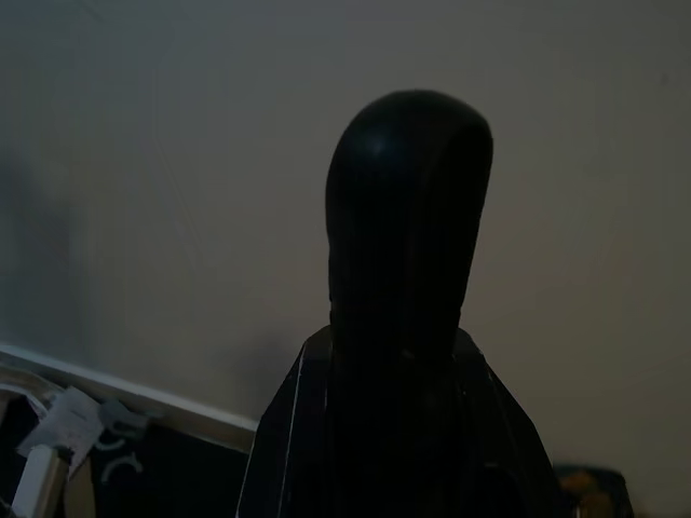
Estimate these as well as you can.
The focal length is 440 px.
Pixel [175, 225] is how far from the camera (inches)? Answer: 17.2in
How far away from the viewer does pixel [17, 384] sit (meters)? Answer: 0.680m
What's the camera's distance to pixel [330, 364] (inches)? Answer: 3.0in
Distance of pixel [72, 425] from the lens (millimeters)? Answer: 655mm
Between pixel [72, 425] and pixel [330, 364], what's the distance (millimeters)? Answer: 751mm
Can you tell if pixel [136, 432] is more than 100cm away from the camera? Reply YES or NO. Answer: NO
